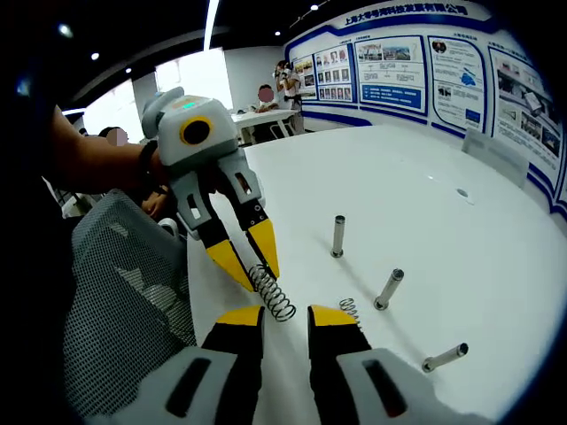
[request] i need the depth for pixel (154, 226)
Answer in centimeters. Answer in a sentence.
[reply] The image puts pixel (154, 226) at a depth of 24.3 cm.
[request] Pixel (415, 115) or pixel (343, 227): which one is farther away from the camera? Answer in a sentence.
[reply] In terms of distance to the camera, between pixel (415, 115) and pixel (343, 227) the larger belongs to pixel (415, 115).
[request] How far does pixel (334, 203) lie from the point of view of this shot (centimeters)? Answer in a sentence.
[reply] The depth of pixel (334, 203) is 32.7 cm.
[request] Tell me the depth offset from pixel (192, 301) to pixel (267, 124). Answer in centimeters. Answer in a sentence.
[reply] From the camera, pixel (267, 124) is more distant than pixel (192, 301) by 198.7 cm.
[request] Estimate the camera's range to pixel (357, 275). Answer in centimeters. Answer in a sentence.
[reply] Looking through the camera, pixel (357, 275) is about 20.3 cm away.
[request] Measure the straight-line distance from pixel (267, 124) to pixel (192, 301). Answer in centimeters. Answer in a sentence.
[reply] Measured in 3D, the distance from pixel (267, 124) to pixel (192, 301) is 239.1 cm.
